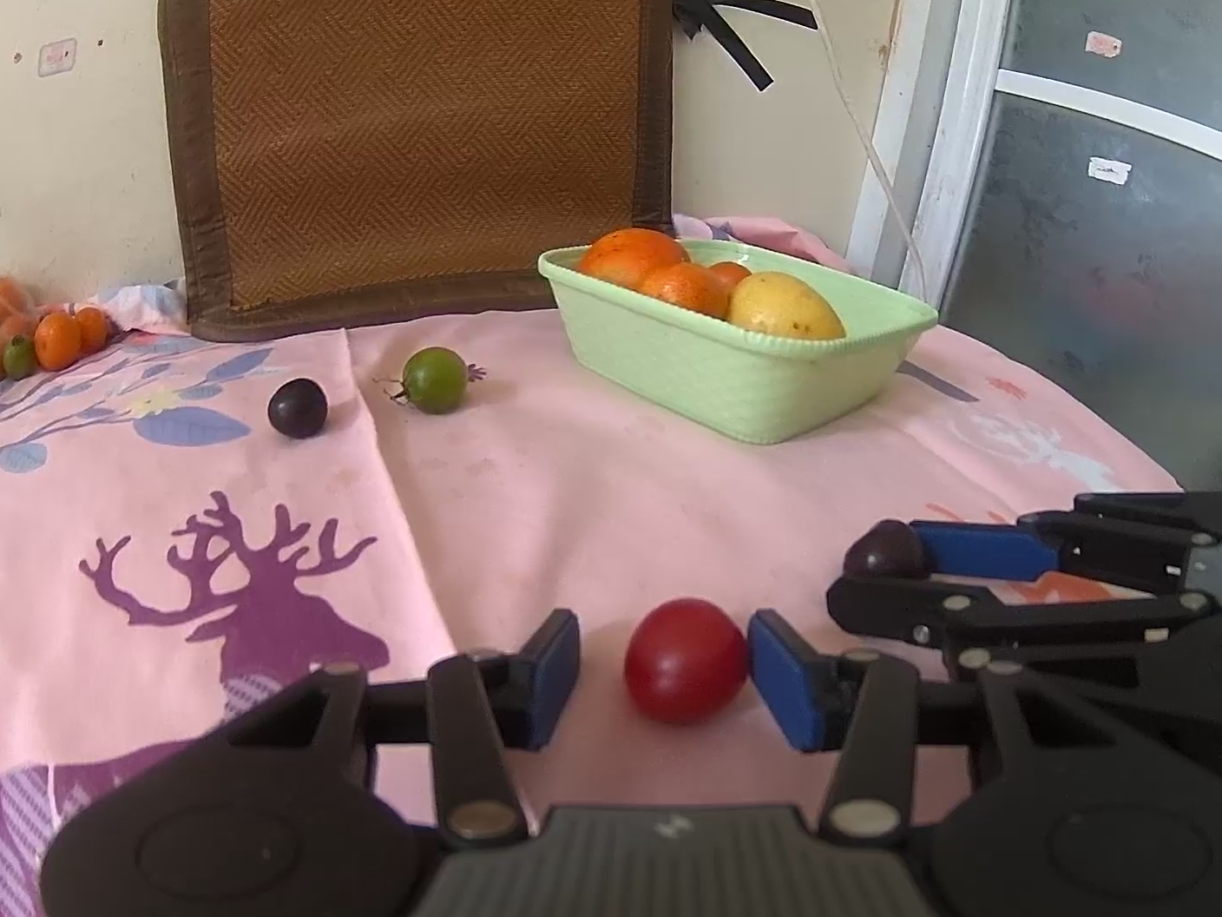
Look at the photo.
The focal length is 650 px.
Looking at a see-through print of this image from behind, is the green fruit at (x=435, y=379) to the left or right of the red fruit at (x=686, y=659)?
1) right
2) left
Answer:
1
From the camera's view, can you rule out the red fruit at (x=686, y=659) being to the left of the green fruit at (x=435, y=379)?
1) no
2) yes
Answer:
2
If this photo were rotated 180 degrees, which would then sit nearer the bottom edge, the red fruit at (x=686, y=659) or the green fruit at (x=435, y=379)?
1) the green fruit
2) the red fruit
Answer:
1
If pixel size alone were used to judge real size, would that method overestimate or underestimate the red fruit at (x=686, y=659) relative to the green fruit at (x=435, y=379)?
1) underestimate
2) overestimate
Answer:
2
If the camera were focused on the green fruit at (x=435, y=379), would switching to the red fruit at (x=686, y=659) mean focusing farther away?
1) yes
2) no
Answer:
2
